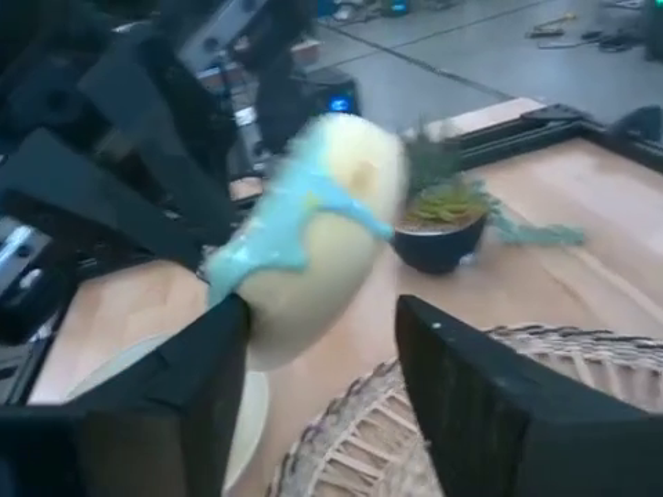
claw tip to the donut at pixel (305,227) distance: 2.5 cm
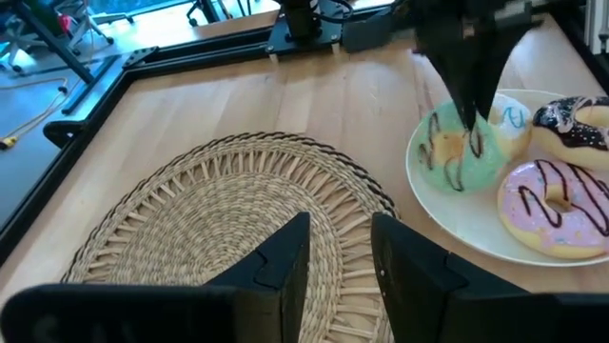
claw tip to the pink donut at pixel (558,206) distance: 25.3 cm
